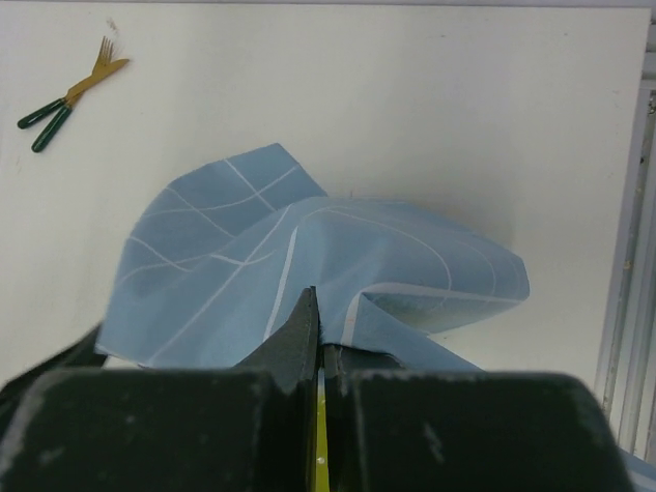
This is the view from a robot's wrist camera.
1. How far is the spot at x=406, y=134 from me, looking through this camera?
about 456 millimetres
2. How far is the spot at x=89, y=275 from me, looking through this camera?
about 540 millimetres
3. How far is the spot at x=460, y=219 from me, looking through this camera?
about 437 millimetres
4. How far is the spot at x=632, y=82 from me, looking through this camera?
about 410 millimetres
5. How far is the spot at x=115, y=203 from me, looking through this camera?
about 538 millimetres
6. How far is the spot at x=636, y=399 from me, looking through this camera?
about 404 millimetres
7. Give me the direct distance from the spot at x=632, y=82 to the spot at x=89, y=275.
about 677 millimetres
